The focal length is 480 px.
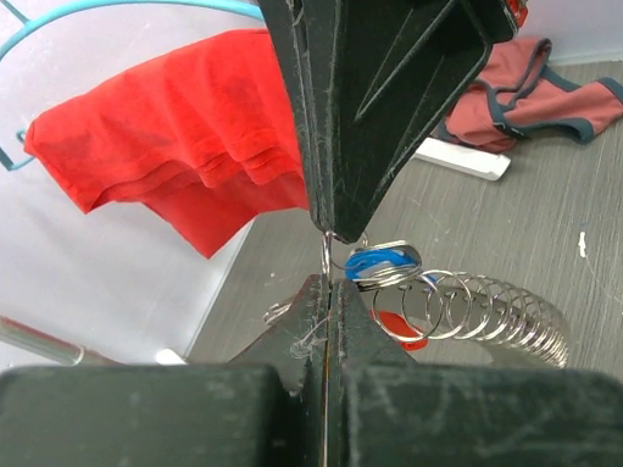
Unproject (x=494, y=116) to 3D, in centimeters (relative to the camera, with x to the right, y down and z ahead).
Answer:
(23.6, -15.1, 60.3)

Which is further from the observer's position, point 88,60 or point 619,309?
point 88,60

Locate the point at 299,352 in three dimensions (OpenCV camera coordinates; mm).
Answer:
(-2, 22, 87)

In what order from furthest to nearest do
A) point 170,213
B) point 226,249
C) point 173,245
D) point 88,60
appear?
1. point 226,249
2. point 173,245
3. point 88,60
4. point 170,213

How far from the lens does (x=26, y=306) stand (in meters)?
0.65

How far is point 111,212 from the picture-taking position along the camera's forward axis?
721 mm

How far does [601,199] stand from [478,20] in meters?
0.48

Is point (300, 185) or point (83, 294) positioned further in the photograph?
point (83, 294)

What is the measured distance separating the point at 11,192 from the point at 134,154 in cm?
23.1

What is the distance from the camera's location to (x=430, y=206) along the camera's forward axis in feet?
2.20

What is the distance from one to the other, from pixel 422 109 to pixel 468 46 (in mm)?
25

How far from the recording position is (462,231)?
2.037 ft

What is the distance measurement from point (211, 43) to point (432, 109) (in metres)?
0.30

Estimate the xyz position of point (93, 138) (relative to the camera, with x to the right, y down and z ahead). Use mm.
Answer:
(-223, -97, 497)

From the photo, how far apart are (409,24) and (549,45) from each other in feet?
2.11

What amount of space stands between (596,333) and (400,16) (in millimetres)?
451

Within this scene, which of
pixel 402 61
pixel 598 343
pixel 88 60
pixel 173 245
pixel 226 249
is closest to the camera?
pixel 402 61

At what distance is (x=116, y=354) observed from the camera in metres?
0.75

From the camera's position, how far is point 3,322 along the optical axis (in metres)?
0.45

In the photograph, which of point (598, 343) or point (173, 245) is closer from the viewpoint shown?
point (598, 343)

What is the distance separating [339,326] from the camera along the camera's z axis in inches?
3.98

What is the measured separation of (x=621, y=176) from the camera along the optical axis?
533 mm

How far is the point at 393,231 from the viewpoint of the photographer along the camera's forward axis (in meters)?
0.69
